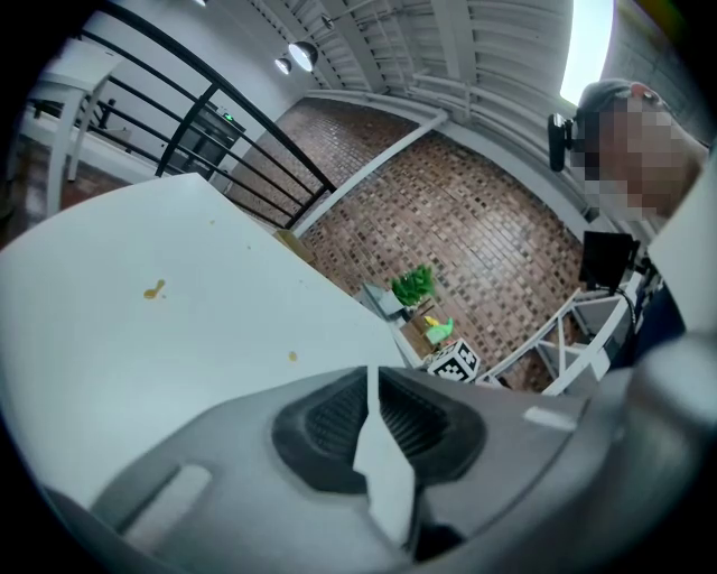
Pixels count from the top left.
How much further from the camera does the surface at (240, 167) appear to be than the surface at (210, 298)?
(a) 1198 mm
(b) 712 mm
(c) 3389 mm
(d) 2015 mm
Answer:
c
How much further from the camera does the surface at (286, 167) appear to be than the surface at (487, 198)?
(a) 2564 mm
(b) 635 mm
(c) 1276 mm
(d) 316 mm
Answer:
c
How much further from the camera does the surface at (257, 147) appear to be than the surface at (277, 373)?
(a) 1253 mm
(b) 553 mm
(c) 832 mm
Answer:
c
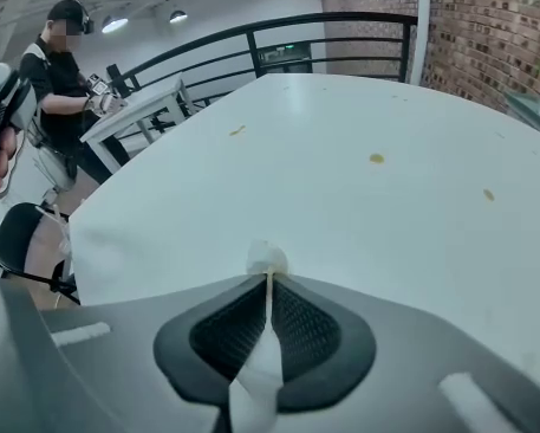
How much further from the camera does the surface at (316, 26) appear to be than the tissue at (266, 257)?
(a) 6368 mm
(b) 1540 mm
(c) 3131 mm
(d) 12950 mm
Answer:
c
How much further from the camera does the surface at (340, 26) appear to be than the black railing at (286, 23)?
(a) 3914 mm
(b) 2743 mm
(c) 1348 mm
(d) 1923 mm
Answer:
c
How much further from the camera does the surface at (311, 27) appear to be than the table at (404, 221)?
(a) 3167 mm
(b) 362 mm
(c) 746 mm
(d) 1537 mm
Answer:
a
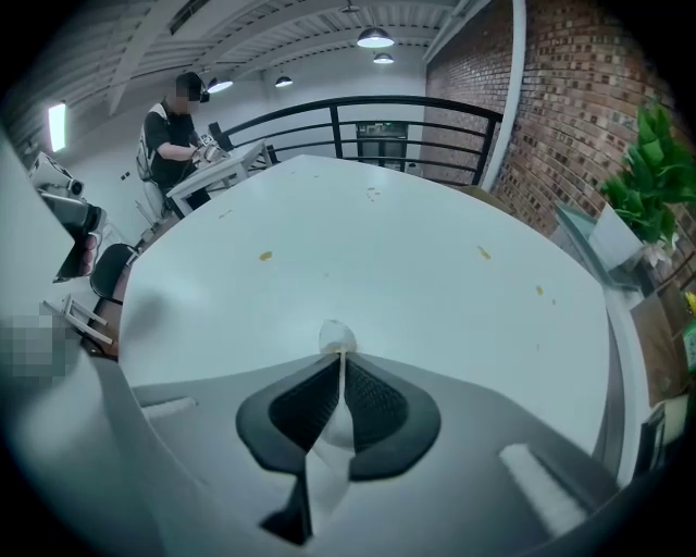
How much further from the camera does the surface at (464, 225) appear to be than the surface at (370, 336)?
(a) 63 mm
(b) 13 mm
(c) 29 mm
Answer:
a
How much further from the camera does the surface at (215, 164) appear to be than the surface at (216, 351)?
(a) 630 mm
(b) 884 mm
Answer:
a
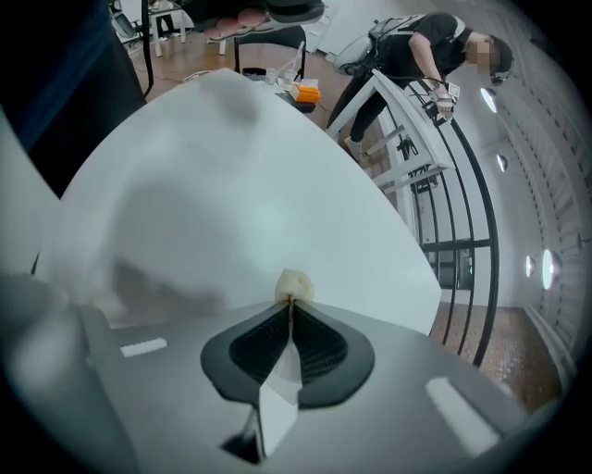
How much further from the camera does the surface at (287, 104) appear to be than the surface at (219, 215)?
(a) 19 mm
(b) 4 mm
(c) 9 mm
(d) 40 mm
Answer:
d
